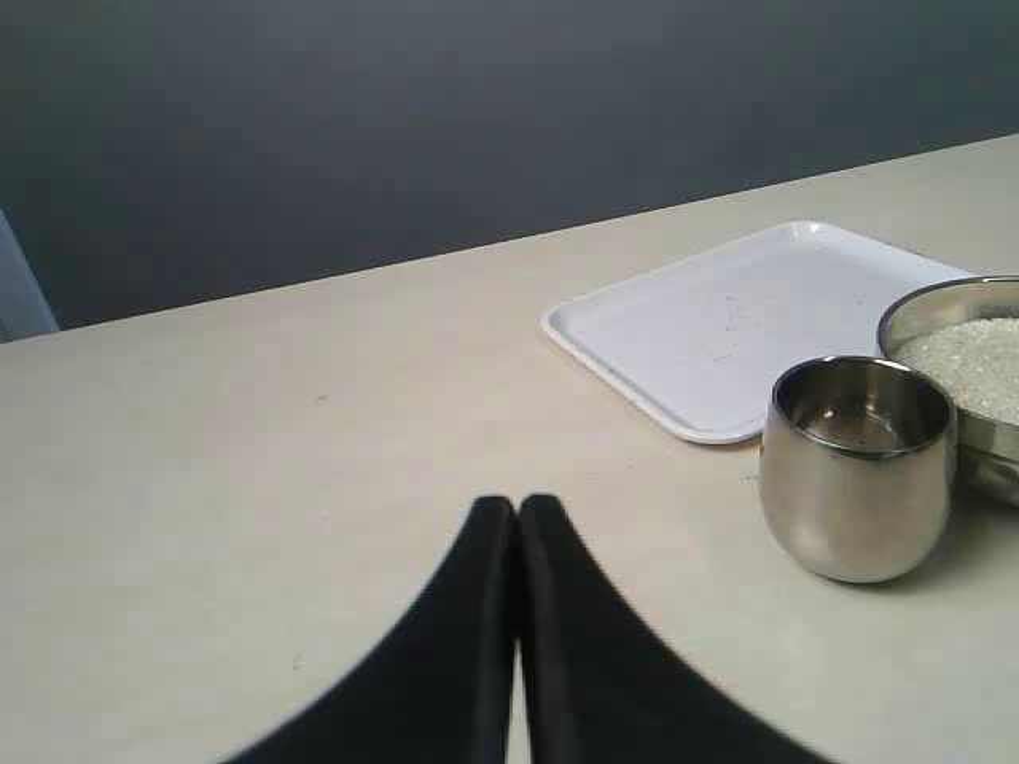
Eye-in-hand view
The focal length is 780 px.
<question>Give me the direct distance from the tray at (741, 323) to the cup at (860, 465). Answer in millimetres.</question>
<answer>Around 250 millimetres, point to point.</answer>
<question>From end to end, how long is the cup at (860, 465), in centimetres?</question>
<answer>Roughly 10.9 centimetres.</answer>
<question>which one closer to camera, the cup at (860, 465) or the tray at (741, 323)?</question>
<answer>Pretty sure it's the cup.</answer>
